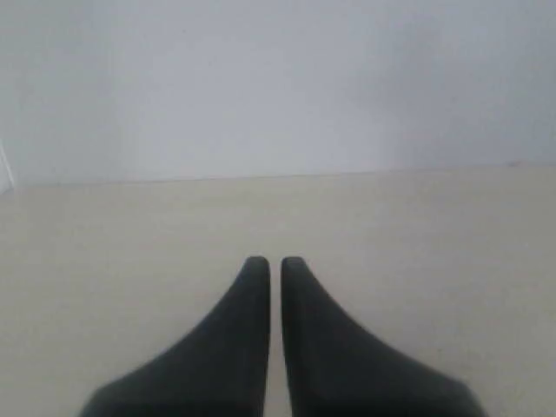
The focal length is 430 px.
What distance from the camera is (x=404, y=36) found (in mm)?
555

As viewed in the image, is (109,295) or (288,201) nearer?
(109,295)

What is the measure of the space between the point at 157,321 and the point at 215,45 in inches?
13.57

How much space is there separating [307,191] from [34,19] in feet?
1.34

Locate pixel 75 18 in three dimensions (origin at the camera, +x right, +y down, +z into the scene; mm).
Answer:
(-245, -208, 527)

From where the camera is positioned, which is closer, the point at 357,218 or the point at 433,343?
the point at 433,343

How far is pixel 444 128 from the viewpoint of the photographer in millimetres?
623

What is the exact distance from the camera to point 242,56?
0.56 meters

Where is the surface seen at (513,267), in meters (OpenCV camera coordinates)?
(0.243, 0.080, 0.442)

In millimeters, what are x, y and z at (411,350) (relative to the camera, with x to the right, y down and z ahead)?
(107, 128, 343)

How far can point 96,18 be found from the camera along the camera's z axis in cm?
52.8

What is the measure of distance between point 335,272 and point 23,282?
1.039ft

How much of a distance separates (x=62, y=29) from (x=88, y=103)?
0.10 m

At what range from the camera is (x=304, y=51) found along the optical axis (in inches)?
21.96

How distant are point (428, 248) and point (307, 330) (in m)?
0.43

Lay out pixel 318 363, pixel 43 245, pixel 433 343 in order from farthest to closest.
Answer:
pixel 43 245 → pixel 433 343 → pixel 318 363

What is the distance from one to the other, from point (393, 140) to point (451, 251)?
211mm

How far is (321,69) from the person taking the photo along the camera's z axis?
0.57 metres

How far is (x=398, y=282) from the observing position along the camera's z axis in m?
0.42

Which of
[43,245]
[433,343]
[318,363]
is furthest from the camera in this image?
[43,245]

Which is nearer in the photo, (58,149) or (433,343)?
(433,343)

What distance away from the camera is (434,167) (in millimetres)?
651

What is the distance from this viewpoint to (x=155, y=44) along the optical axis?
0.55 meters
